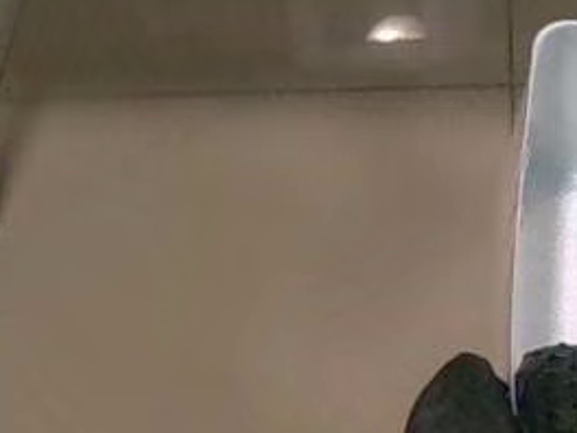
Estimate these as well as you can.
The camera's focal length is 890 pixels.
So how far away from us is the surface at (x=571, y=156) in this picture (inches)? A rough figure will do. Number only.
6

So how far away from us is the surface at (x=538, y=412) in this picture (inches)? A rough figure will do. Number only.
3

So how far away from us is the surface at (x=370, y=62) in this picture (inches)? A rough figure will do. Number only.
35

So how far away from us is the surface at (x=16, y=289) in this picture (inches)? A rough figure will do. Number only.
33

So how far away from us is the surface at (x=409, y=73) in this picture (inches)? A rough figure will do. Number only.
35

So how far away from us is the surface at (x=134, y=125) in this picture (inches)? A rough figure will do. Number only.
36

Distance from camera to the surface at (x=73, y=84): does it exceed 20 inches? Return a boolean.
true

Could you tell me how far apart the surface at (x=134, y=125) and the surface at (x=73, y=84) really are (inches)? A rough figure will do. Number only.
3

